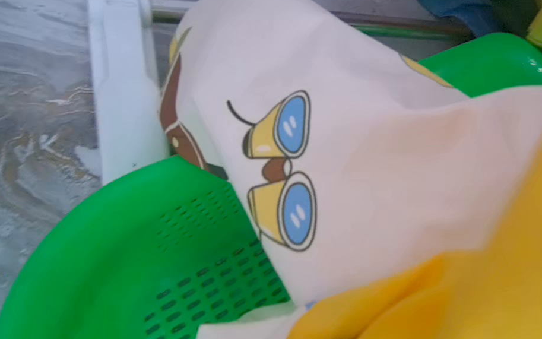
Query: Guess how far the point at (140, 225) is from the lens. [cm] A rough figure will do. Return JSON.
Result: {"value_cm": 18}
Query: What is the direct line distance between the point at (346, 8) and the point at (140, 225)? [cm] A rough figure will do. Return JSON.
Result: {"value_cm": 26}
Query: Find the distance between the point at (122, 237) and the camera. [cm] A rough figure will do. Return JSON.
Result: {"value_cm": 17}
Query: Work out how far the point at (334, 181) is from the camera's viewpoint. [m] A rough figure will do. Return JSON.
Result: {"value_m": 0.13}
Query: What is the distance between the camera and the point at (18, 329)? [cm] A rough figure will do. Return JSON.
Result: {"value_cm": 15}
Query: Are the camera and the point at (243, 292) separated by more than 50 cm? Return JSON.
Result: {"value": false}
